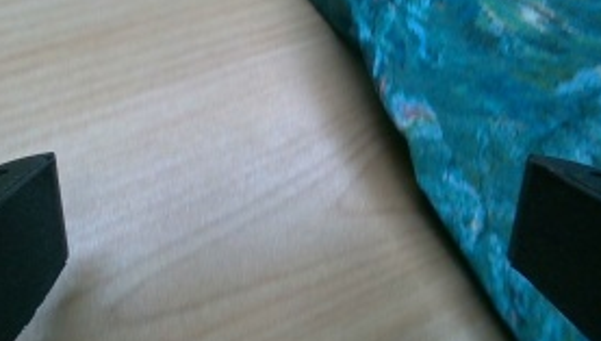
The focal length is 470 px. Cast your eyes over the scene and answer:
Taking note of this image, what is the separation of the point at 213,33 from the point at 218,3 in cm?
1.4

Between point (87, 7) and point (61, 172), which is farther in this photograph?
point (87, 7)

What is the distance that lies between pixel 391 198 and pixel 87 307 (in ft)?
0.256

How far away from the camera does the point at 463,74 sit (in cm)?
15.3

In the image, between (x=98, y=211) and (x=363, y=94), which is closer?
(x=98, y=211)

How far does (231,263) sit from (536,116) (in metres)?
0.100

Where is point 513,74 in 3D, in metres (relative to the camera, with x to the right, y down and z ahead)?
(0.066, -0.030, 0.156)

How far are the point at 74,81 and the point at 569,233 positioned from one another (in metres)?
0.117

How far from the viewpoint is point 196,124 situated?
12.4cm

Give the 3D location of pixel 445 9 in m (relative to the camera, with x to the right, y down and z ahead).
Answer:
(0.050, -0.056, 0.169)

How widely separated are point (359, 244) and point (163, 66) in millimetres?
73

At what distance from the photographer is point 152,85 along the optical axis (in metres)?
0.127

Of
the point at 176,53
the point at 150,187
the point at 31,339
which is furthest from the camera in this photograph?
the point at 176,53

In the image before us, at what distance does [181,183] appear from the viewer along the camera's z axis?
0.377ft

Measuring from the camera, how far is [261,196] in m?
0.118

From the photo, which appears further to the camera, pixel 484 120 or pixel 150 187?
pixel 484 120

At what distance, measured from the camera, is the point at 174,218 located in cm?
11.0

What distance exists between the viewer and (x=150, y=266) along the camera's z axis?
103mm

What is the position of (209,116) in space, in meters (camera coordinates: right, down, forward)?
(-0.025, -0.015, 0.127)

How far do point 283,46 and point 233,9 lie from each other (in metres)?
0.021

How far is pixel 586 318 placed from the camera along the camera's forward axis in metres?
0.079

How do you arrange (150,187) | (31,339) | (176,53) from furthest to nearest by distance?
(176,53) > (150,187) > (31,339)

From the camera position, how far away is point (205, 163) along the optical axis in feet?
0.391
